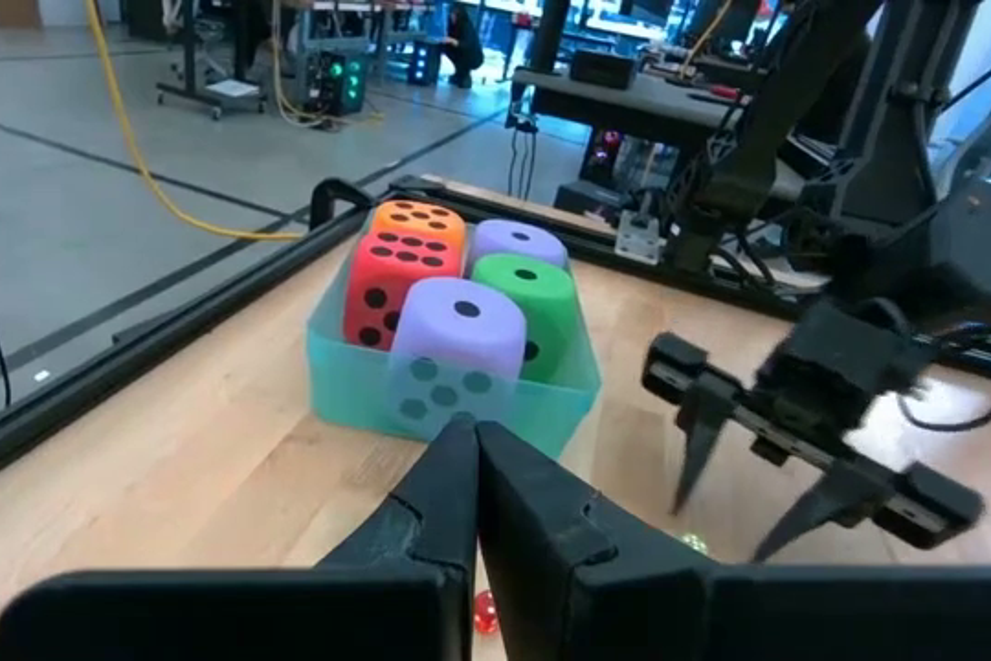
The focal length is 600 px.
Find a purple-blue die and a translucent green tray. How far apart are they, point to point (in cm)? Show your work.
Purple-blue die: pixel (456, 357), depth ≈ 34.3 cm
Translucent green tray: pixel (545, 410), depth ≈ 35.5 cm
Difference across the image ≈ 6.3 cm
Depth difference = 35.5 − 34.3 = 1.2 cm
Total distance = √(difference across the image² + depth difference²) = √(6.3² + 1.2²) = 6.4 cm
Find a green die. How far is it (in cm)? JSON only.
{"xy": [536, 283], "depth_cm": 42.4}
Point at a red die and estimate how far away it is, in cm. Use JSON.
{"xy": [399, 257], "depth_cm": 42.7}
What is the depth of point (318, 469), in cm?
34.6
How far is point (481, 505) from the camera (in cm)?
8.8
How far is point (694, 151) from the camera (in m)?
1.020
